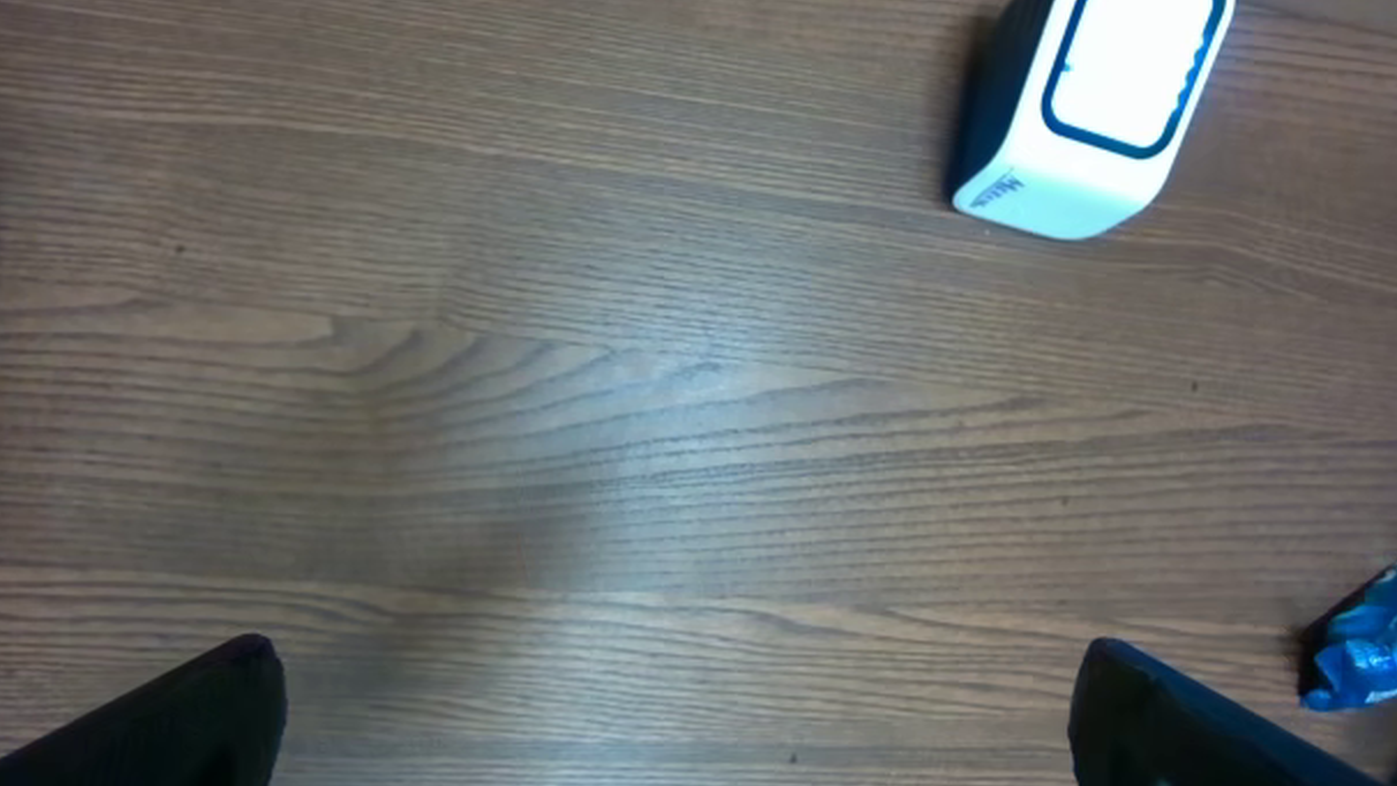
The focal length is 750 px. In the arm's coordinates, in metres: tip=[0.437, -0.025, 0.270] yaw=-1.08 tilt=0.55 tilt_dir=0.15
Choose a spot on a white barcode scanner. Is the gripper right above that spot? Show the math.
White barcode scanner: at (1096, 63)
Going straight down, the gripper lands at: (549, 516)
Offset right in the image ≈ 0.241 m
Offset up in the image ≈ 0.214 m
Image right, in the arm's axes = (cos(yaw), sin(yaw)) = (cos(-1.08), sin(-1.08)) = (0.471, -0.882)
Image up, in the arm's axes = (-sin(yaw), cos(yaw)) = (0.882, 0.471)
Move = offset right × image right + offset up × image up = 0.241 × (0.471, -0.882) + 0.214 × (0.882, 0.471) = (0.302, -0.112) m
Target = tip + move = (0.437, -0.025) + (0.302, -0.112) = (0.739, -0.137) m
Length of the move = √(0.302² + (-0.112)²) = 0.322 m
Lined up (within 0.02 m)? 0.322 ≥ 0.02, so no
